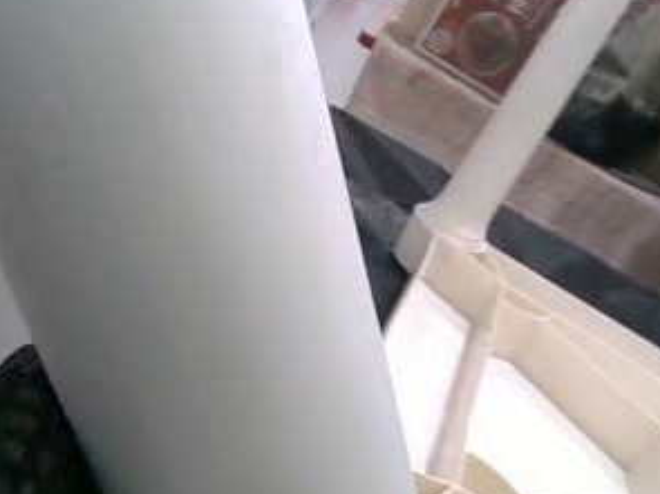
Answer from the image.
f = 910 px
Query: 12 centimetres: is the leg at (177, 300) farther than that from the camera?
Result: No
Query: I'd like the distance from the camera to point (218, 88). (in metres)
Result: 0.068 metres
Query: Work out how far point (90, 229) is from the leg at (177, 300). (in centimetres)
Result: 0.8 centimetres
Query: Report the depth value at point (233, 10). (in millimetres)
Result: 68 millimetres
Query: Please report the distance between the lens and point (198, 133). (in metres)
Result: 0.067 metres
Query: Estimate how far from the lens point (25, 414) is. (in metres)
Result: 0.074 metres
